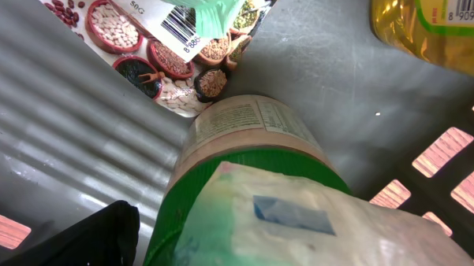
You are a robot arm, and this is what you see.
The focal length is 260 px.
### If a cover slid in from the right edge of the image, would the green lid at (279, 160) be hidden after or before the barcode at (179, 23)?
Before

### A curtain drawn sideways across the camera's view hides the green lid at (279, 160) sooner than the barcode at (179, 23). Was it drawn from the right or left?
Right

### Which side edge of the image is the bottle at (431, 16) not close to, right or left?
Left

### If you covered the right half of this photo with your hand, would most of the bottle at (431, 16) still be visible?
No

